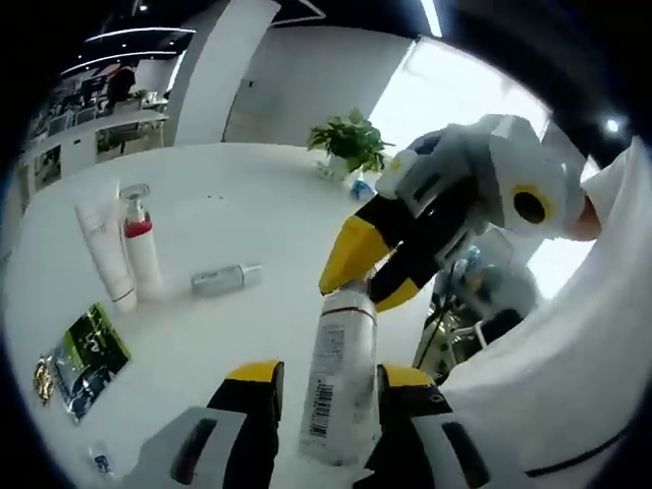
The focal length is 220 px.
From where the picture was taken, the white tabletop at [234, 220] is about 1.5ft away.
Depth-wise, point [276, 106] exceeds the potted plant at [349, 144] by 4.7ft.
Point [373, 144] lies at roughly 2.8ft from the camera.
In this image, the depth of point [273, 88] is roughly 7.0ft.
